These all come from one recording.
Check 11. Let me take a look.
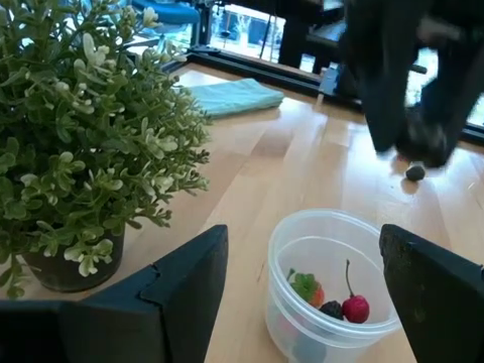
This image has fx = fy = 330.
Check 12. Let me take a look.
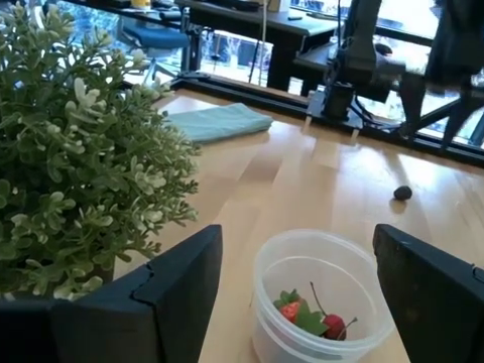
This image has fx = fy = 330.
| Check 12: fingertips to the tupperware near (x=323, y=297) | 20.9 cm |
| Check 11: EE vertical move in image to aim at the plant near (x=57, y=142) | up |
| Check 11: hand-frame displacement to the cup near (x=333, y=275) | 4.6 cm to the right, then 12.1 cm down, then 15.3 cm forward |
